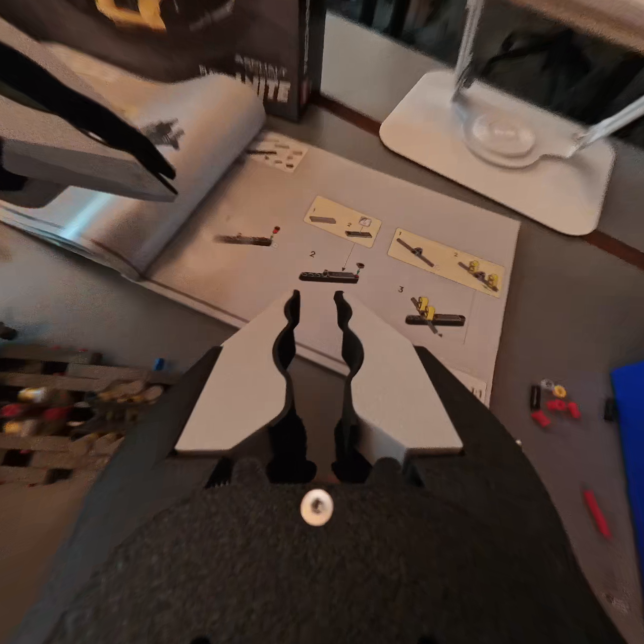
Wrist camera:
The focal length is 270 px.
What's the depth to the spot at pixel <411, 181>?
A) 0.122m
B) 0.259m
B
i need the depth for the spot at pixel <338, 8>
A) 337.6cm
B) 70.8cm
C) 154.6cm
C
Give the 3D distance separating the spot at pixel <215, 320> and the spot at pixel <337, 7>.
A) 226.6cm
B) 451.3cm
A
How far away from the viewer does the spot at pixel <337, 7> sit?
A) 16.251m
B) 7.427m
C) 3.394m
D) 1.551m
D
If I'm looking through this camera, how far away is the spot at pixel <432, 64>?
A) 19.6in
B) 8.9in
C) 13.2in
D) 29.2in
C
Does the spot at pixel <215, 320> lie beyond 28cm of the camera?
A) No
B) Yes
A
